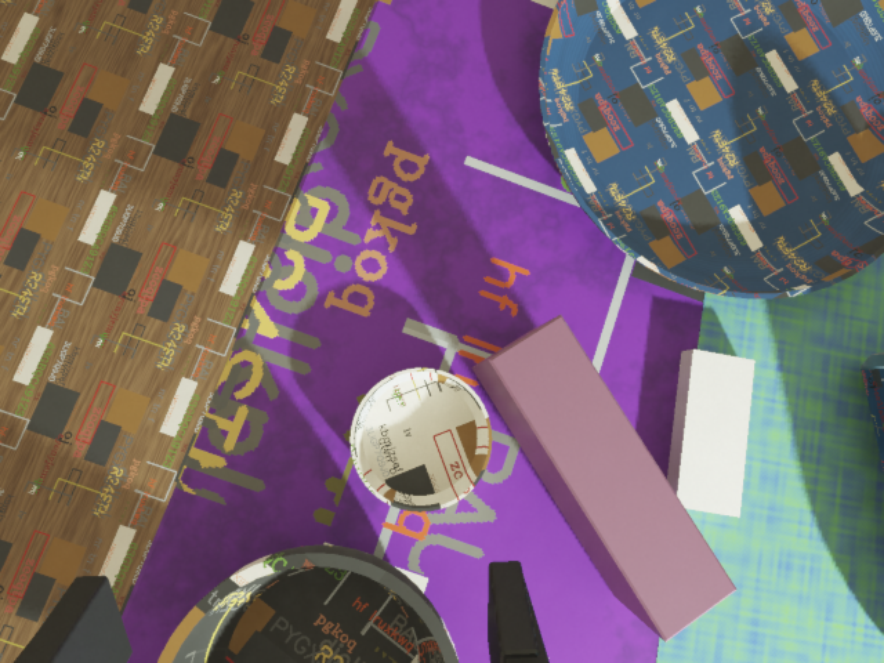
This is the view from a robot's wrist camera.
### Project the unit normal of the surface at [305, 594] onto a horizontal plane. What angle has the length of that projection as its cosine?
90°.

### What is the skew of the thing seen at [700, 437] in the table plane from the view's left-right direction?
80°.

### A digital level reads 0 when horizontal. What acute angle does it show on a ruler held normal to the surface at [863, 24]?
61°.

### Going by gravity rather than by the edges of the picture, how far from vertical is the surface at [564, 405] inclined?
90°.

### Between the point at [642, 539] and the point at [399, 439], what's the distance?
9.1 cm.

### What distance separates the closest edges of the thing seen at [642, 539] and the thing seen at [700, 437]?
0.8 cm.

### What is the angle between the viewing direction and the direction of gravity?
8°.

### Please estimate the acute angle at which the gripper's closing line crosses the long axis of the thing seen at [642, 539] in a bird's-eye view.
60°.

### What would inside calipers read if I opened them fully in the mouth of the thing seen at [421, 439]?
4.8 cm.

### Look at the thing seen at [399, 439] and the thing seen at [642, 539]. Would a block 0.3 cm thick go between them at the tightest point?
Yes.

